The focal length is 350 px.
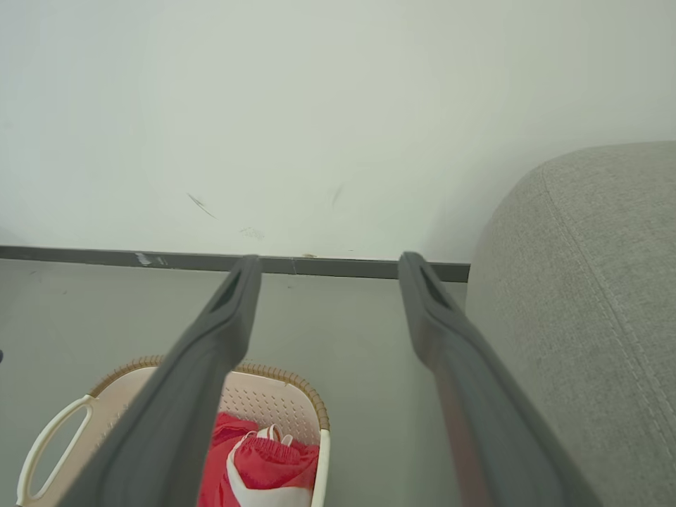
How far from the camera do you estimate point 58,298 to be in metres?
0.71

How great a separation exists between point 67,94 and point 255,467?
22.72 inches

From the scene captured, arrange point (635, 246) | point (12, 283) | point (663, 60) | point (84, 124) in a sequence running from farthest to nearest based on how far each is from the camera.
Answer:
point (12, 283)
point (84, 124)
point (663, 60)
point (635, 246)

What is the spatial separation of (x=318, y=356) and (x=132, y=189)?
1.461ft

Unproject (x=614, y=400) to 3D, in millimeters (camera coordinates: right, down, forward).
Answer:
(141, 75, 185)

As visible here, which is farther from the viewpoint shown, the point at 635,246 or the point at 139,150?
the point at 139,150

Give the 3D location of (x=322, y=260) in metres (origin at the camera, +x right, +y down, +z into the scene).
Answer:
(-0.028, 0.013, 0.660)

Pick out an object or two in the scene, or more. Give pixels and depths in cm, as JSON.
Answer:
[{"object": "clothing", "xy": [261, 458], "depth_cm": 28.8}, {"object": "seat", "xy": [634, 282], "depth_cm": 20.7}, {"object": "basket", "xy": [269, 398], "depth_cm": 41.3}]

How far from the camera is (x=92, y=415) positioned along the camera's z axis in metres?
0.37

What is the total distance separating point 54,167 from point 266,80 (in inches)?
18.17

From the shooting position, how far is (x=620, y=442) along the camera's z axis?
0.17 m

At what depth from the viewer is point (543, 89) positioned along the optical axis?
0.40m

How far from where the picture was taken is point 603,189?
26.6 cm

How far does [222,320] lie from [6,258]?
1.11 metres

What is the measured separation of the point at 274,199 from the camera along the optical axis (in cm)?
57.5

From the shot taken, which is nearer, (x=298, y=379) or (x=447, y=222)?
(x=298, y=379)

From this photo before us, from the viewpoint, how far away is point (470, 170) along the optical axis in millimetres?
488

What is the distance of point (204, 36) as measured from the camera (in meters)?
0.41
